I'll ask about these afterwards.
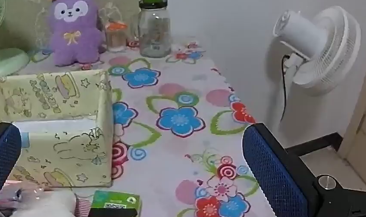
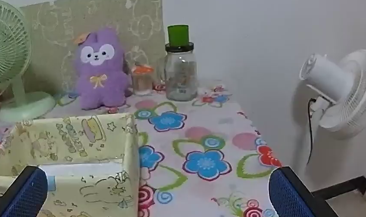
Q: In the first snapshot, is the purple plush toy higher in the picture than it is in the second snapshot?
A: yes
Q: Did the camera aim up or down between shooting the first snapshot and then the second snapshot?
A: up
